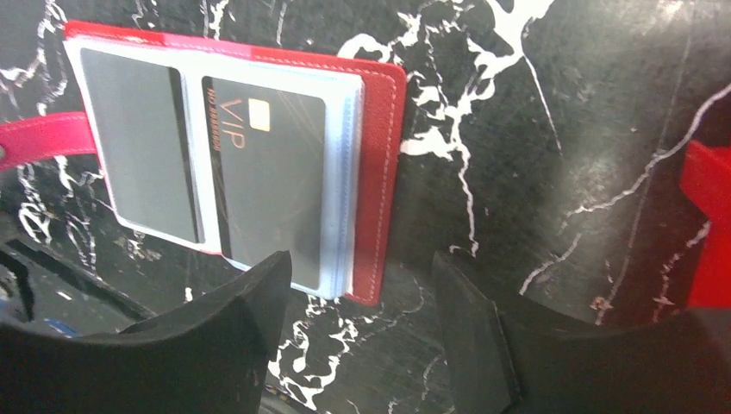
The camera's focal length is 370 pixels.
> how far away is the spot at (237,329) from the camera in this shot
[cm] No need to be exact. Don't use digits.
nine centimetres
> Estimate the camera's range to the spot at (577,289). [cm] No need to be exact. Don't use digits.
fourteen centimetres
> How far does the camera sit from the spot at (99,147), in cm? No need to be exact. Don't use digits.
eighteen centimetres
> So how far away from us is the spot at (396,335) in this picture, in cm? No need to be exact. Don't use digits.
eighteen centimetres
